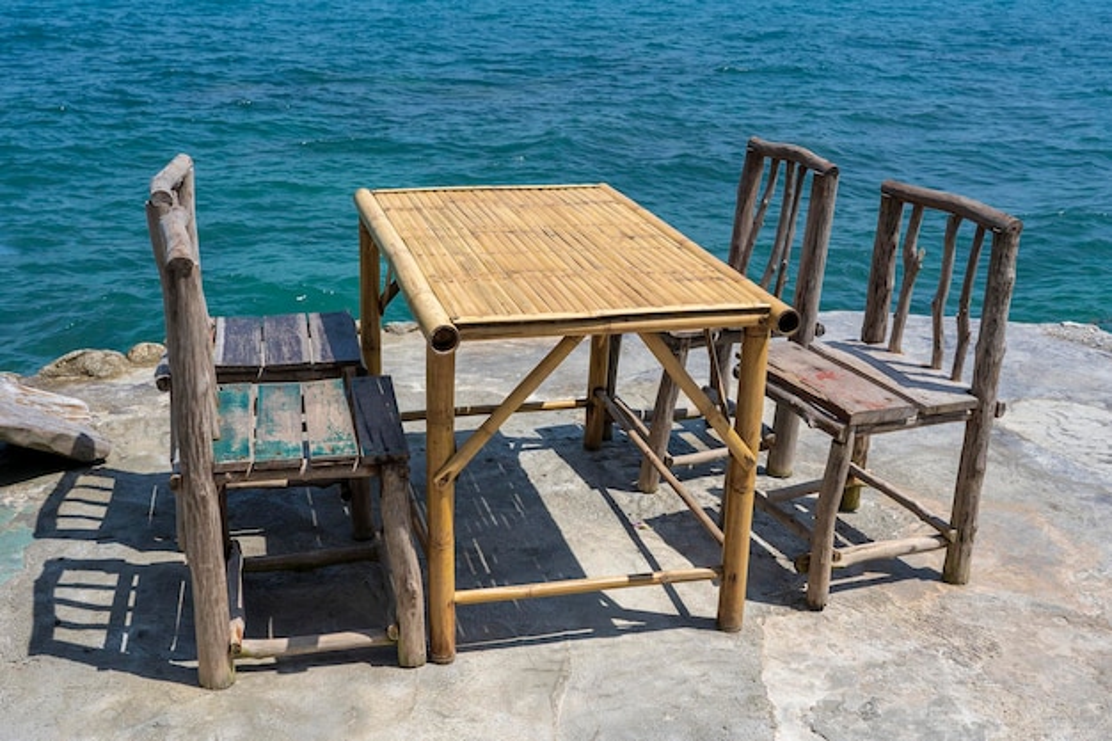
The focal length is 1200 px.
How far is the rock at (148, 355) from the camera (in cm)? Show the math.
Endpoints: (126, 352), (164, 354)
Actual size ≈ 23.6 cm
Apparent size = √((164 - 126)² + (354 - 352)²) = 38 px
Distance = focal length × actual size / apparent size = 1200 × 23.6 / 38 = 745.3 cm
